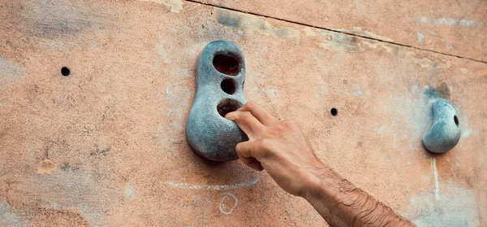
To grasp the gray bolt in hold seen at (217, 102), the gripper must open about 8.5 cm.
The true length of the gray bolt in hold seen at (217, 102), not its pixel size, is 20.0 cm.
